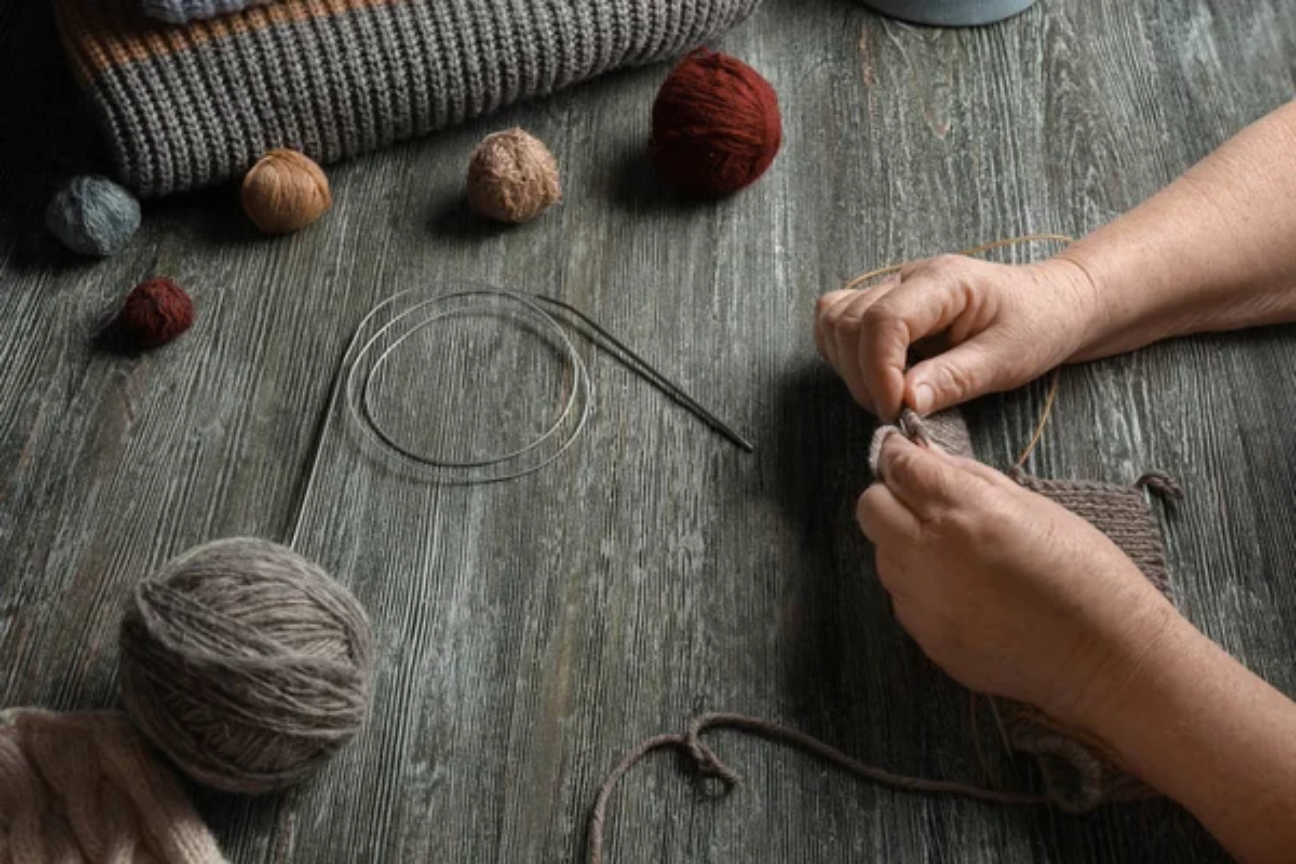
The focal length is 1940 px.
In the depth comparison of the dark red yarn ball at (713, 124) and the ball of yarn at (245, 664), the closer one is the ball of yarn.
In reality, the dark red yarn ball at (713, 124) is 6.2 cm wide.
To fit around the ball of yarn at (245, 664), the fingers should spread 10.3 cm.
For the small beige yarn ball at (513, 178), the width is 4.5 cm.
